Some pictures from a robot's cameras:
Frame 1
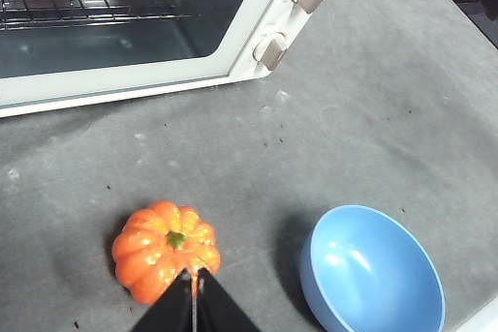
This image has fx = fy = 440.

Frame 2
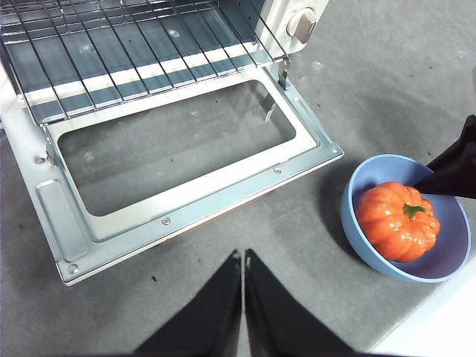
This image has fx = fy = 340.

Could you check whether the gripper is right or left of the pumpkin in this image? Left
